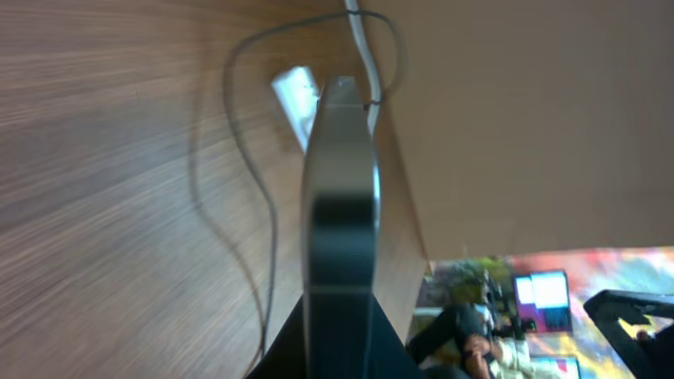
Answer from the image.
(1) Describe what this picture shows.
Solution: A dark gripper part reaches up over a brown wood-grain surface with cables and a small white object on it, while a person, screens and a colorful wall appear in the background at the lower right.
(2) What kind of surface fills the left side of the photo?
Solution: A brown wood-grain surface
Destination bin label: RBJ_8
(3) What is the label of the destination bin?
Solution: RBJ_8
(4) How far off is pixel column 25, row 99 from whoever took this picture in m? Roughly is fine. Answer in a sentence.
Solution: Relative to the camera, pixel column 25, row 99 sits at a depth of 0.20 meters.
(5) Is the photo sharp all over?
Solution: No, much of the photo is soft and blurry, including the wood-grain surface and the background.
